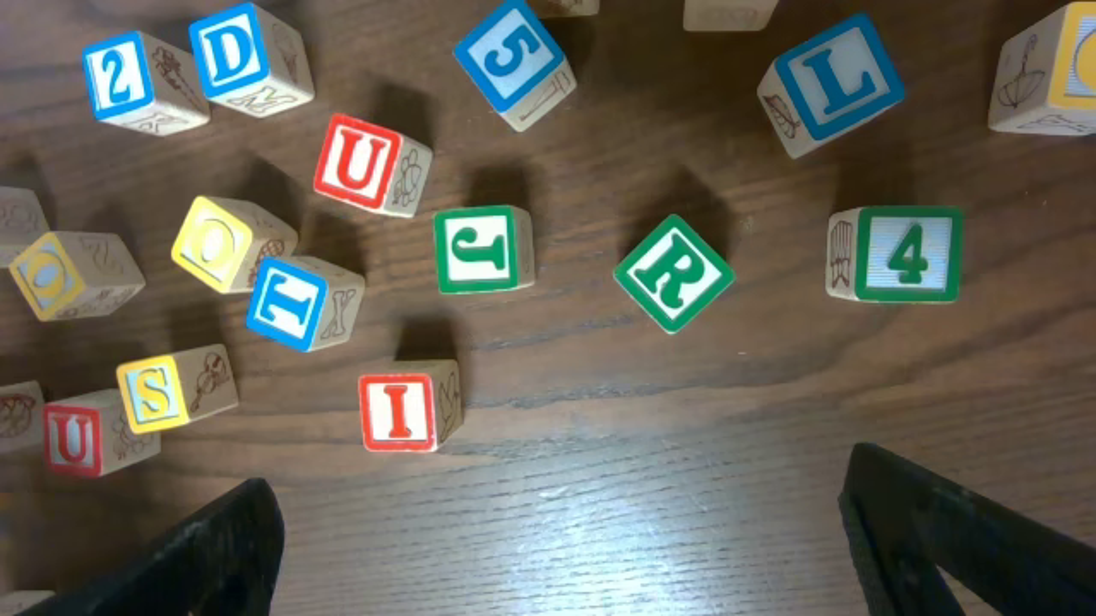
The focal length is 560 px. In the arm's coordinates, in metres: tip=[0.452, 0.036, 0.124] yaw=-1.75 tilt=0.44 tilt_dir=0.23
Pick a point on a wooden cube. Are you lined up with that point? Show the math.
Wooden cube: pixel (413, 408)
Going straight down, the gripper lands at: (604, 384)
Error right in the image: about -0.068 m
Error up in the image: about -0.006 m
Image right, in the arm's axes = (cos(yaw), sin(yaw)) = (cos(-1.75), sin(-1.75)) = (-0.178, -0.984)
Image up, in the arm's axes = (-sin(yaw), cos(yaw)) = (0.984, -0.178)
Move = error right * image right + error up * image up = -0.068 * (-0.178, -0.984) + (-0.006) * (0.984, -0.178) = (0.006, 0.068) m
New position = tip + move = (0.452, 0.036) + (0.006, 0.068) = (0.458, 0.104) m
Distance to move = sqrt(0.006^2 + 0.068^2) = 0.068 m
Lined up (within 0.02 m)? 0.068 >= 0.02, so no
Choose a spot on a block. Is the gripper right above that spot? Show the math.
Block: pixel (831, 84)
Going straight down, the gripper lands at: (604, 384)
Error right in the image: about 0.073 m
Error up in the image: about 0.103 m
Image right, in the arm's axes = (cos(yaw), sin(yaw)) = (cos(-1.75), sin(-1.75)) = (-0.178, -0.984)
Image up, in the arm's axes = (-sin(yaw), cos(yaw)) = (0.984, -0.178)
Move = error right * image right + error up * image up = 0.073 * (-0.178, -0.984) + 0.103 * (0.984, -0.178) = (0.088, -0.090) m
New position = tip + move = (0.452, 0.036) + (0.088, -0.090) = (0.540, -0.054) m
Distance to move = sqrt(0.088^2 + (-0.090)^2) = 0.126 m
Lined up (within 0.02 m)? 0.126 >= 0.02, so no
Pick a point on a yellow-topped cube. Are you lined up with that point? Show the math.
Yellow-topped cube: pixel (177, 385)
Going straight down, the gripper lands at: (604, 384)
Error right in the image: about -0.172 m
Error up in the image: about -0.002 m
Image right, in the arm's axes = (cos(yaw), sin(yaw)) = (cos(-1.75), sin(-1.75)) = (-0.178, -0.984)
Image up, in the arm's axes = (-sin(yaw), cos(yaw)) = (0.984, -0.178)
Move = error right * image right + error up * image up = -0.172 * (-0.178, -0.984) + (-0.002) * (0.984, -0.178) = (0.029, 0.170) m
New position = tip + move = (0.452, 0.036) + (0.029, 0.170) = (0.481, 0.206) m
Distance to move = sqrt(0.029^2 + 0.170^2) = 0.172 m
Lined up (within 0.02 m)? 0.172 >= 0.02, so no
